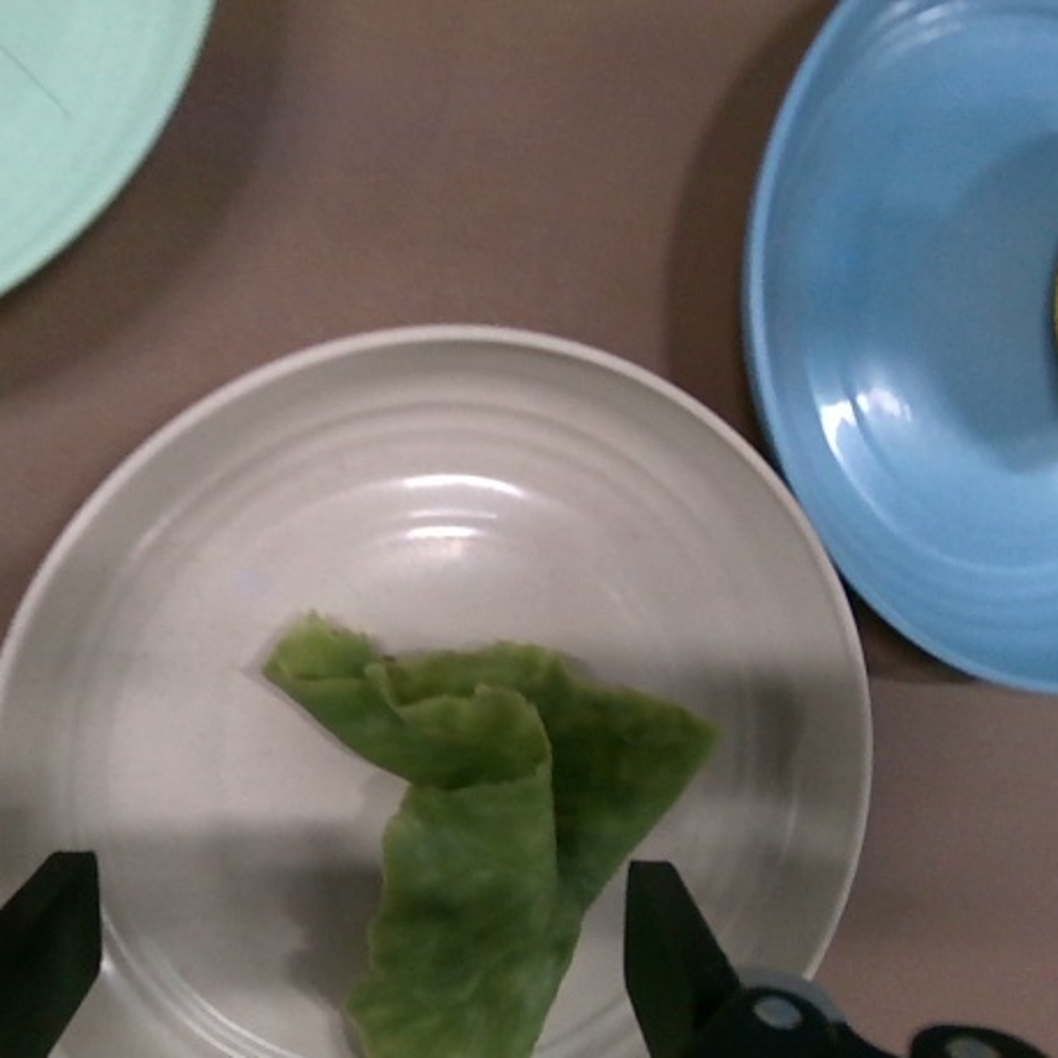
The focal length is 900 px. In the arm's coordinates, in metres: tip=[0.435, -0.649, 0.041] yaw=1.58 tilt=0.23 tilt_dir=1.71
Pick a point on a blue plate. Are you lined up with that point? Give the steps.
Blue plate: pixel (950, 128)
Where the gripper would land: (332, 821)
Error right in the image ≈ 0.166 m
Error up in the image ≈ 0.168 m
Image right, in the arm's axes = (cos(yaw), sin(yaw)) = (cos(1.58), sin(1.58)) = (-0.009, 1.000)
Image up, in the arm's axes = (-sin(yaw), cos(yaw)) = (-1.000, -0.009)
Move = error right · image right + error up · image up = 0.166 · (-0.009, 1.000) + 0.168 · (-1.000, -0.009) = (-0.169, 0.164) m
Target = tip + move = (0.435, -0.649) + (-0.169, 0.164) = (0.266, -0.485) m
Length of the move = √((-0.169)² + 0.164²) = 0.235 m
Lined up (within 0.02 m)? 0.235 ≥ 0.02, so no
